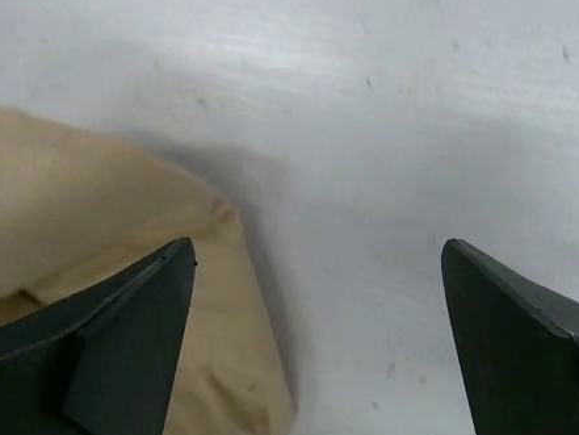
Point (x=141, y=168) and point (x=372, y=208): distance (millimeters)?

102 mm

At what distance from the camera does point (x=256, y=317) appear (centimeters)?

24.9 cm

